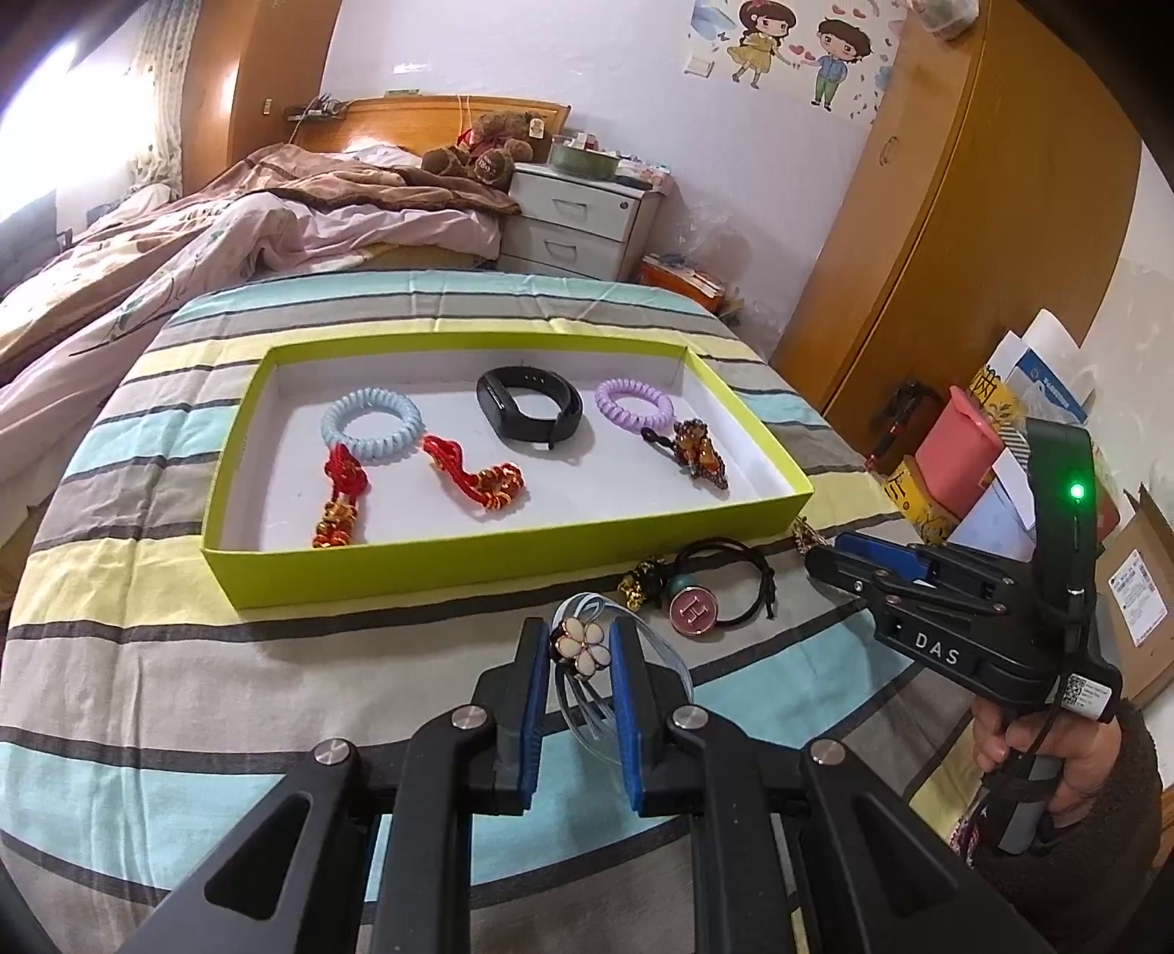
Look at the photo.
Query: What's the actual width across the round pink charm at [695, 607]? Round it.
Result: Approx. 2 centimeters
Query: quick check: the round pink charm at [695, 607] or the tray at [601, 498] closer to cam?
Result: The round pink charm
